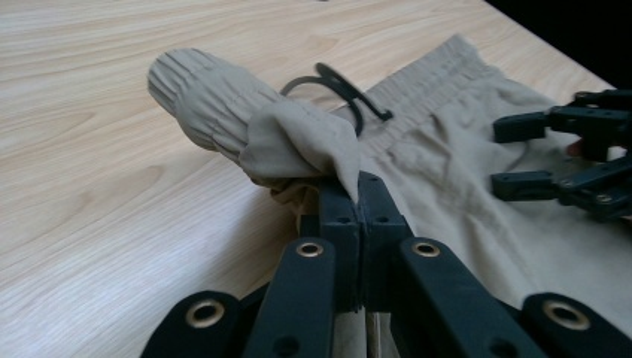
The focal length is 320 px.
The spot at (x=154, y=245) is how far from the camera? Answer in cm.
It's roughly 18.2 centimeters from the lens.
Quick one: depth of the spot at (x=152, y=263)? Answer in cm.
That's 17.6 centimeters.
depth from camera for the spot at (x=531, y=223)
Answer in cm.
The depth is 24.5 centimeters.
